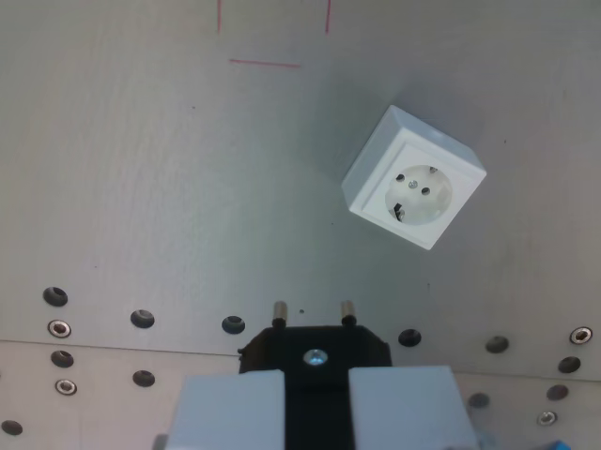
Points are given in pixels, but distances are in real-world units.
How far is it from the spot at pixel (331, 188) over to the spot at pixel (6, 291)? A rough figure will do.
10 in.
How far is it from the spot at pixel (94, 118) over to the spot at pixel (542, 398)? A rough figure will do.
16 in.
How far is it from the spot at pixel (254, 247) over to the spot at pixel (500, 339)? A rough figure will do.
8 in.
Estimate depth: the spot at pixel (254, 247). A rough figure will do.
17 in.
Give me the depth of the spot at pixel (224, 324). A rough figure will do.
18 in.
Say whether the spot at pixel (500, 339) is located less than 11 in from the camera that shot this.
Nope.
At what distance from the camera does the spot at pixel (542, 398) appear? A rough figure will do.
19 in.
